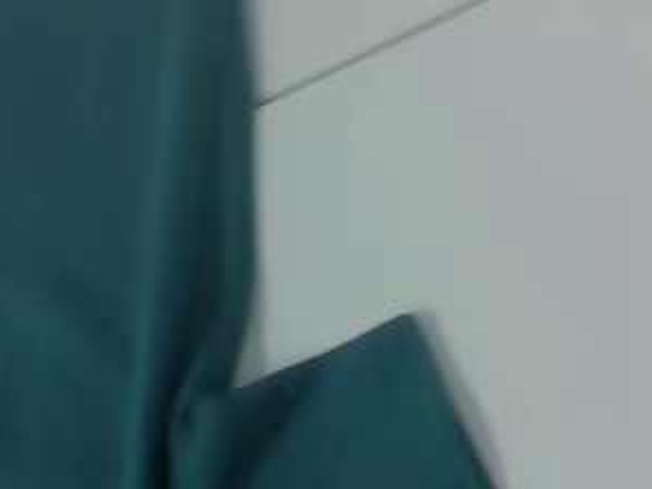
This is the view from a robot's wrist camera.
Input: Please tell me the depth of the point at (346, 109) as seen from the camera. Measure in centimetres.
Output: Maybe 44.1 centimetres.
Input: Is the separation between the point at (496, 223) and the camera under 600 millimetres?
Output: yes
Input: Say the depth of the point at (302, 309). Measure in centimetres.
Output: Looks like 40.9 centimetres.
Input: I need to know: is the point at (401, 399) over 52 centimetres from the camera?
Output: no
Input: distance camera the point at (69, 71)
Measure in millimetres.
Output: Roughly 513 millimetres.
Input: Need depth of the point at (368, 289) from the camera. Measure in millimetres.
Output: 401 millimetres.
